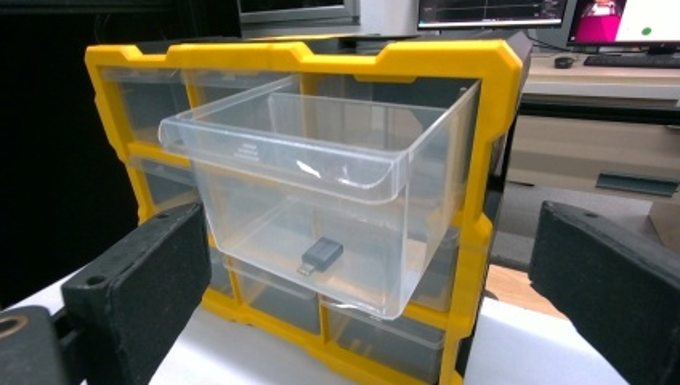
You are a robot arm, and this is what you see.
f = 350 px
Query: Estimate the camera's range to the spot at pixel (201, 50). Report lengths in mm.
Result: 270
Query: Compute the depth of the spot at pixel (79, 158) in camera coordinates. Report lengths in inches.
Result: 49.2
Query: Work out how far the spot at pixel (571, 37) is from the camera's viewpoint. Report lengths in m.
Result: 1.391
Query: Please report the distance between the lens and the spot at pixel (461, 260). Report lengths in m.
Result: 0.234
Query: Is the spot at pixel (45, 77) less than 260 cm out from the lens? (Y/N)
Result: Y.
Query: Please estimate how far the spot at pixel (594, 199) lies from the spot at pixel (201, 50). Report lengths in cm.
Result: 215.8
